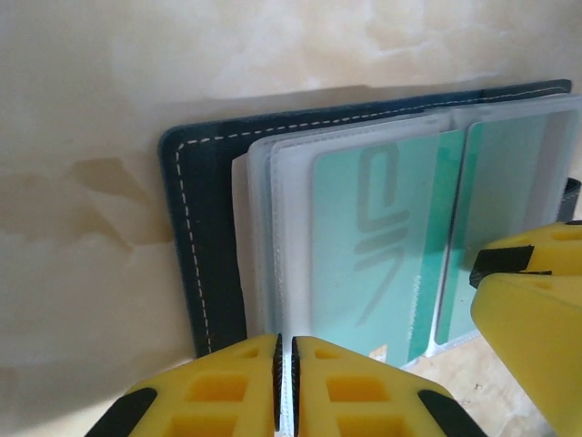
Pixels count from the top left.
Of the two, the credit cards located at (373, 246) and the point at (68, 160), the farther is the credit cards located at (373, 246).
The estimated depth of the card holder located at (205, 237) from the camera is 8.3 cm.
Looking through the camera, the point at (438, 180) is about 10.8 cm away.
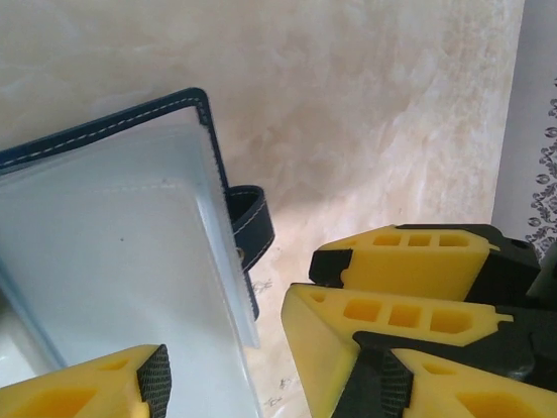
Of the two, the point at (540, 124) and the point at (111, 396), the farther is the point at (540, 124).
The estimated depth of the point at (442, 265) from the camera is 14.0 cm.
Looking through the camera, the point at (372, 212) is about 26.4 cm away.
